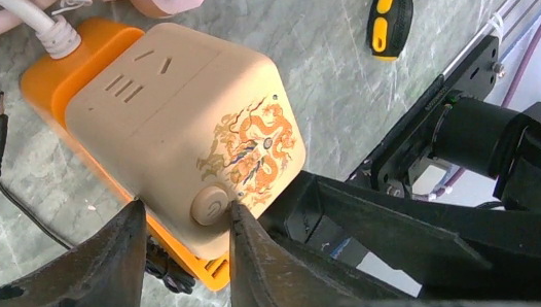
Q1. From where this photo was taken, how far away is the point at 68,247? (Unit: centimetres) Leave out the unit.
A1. 21.1

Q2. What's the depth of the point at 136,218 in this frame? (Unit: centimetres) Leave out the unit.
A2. 11.8

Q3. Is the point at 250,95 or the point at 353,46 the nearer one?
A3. point at 250,95

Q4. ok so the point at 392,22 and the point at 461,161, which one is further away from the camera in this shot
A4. point at 461,161

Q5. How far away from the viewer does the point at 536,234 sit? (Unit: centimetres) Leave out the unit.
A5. 16.1

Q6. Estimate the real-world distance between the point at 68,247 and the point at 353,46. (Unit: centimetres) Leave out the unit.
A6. 22.8

